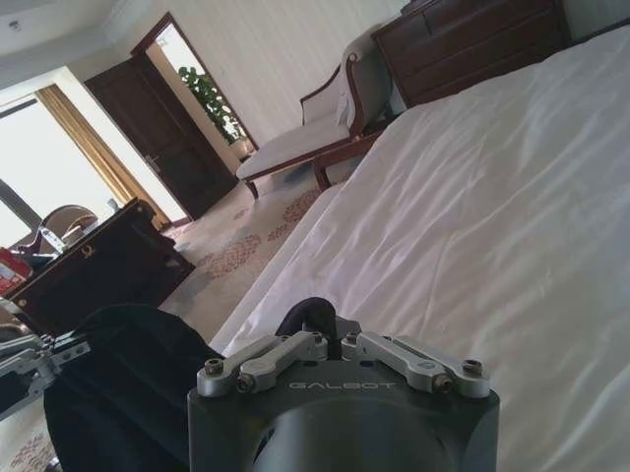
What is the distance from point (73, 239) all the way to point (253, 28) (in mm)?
2565

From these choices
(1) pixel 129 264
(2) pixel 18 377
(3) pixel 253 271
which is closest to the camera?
(2) pixel 18 377

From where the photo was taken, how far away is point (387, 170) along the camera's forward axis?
124.3cm

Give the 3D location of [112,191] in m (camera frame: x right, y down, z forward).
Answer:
(-2.602, -0.636, 5.043)

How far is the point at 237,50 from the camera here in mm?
3989

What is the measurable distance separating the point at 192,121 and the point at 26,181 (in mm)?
2083

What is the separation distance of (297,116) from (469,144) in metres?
3.370

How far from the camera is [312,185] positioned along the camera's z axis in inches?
140.80

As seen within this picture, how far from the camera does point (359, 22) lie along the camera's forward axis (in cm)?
329.9

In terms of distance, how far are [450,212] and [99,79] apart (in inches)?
186.37

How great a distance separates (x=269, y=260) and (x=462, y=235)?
210.6 centimetres

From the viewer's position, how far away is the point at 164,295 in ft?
10.990

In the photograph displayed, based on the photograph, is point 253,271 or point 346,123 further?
point 346,123

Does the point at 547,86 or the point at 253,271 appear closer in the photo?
the point at 547,86

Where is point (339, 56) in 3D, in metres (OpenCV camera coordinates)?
(0.264, -1.702, 3.563)

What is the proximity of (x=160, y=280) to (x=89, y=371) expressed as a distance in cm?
325.1

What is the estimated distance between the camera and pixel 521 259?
2.077 feet

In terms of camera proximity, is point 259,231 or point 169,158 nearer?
point 259,231

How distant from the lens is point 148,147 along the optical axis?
4.648 meters

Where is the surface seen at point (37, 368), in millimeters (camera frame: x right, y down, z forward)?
(-219, 104, 307)

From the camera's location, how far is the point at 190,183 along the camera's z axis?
4.990 metres

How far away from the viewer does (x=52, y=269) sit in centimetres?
272.1

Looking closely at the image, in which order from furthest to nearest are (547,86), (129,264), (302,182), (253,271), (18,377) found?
(302,182) > (129,264) > (253,271) > (547,86) > (18,377)
